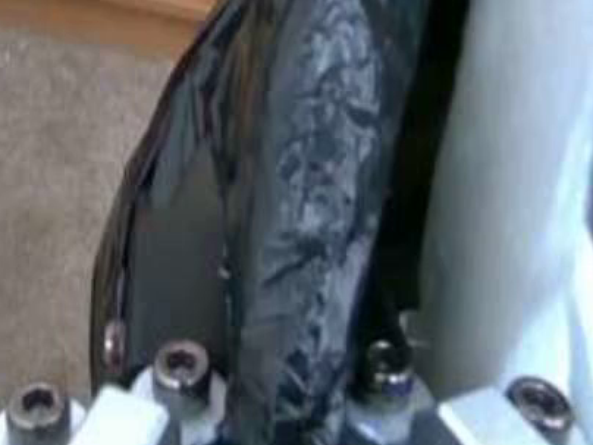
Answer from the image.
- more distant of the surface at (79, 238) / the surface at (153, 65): The surface at (153, 65).
